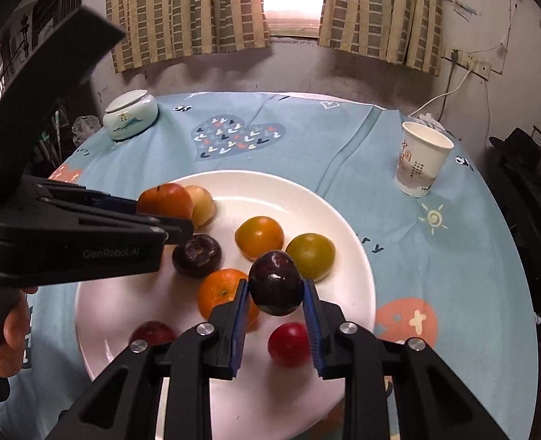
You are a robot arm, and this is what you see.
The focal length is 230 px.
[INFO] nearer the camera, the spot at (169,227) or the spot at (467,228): the spot at (169,227)
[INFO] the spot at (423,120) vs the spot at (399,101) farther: the spot at (399,101)
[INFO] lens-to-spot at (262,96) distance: 18.4 inches
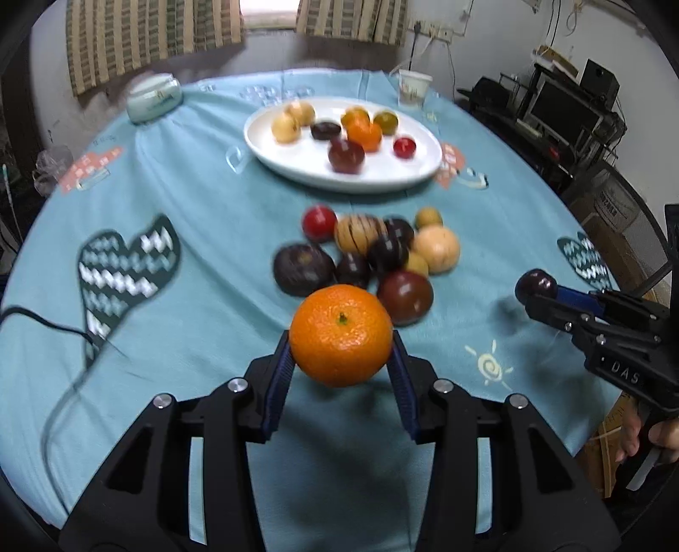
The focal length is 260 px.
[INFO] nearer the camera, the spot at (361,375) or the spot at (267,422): the spot at (267,422)
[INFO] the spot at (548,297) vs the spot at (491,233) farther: the spot at (491,233)
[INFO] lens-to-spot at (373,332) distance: 4.0 inches
